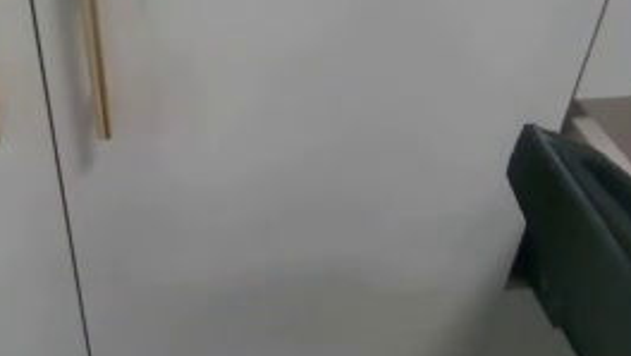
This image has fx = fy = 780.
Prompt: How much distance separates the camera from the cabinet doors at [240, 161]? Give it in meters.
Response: Somewhere near 0.592 meters.

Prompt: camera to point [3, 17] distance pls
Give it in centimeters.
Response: About 46.0 centimeters.

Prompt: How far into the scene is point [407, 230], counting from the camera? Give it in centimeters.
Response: 69.2 centimeters, roughly.

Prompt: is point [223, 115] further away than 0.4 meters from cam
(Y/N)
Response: Y

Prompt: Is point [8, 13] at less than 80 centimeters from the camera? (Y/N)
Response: Y

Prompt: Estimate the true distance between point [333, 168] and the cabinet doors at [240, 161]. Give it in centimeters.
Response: It's about 7.5 centimeters.

